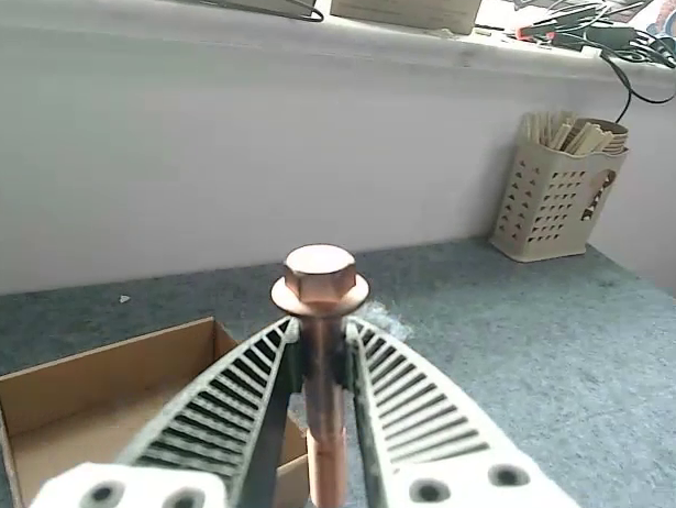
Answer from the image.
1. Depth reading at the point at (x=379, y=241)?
632 mm
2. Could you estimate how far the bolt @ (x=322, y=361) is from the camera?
123 mm
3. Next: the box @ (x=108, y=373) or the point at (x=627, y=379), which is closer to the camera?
the box @ (x=108, y=373)
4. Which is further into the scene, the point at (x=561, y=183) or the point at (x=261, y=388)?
the point at (x=561, y=183)
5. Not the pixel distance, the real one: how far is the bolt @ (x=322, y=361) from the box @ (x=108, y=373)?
293 mm
